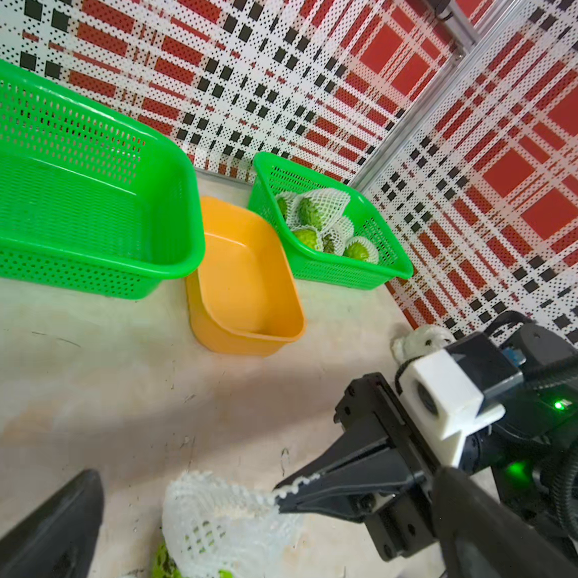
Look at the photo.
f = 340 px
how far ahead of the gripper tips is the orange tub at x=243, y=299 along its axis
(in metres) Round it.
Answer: 0.41 metres
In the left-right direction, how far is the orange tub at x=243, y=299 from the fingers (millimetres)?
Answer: Left 37 millimetres
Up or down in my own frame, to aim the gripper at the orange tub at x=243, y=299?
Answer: Down
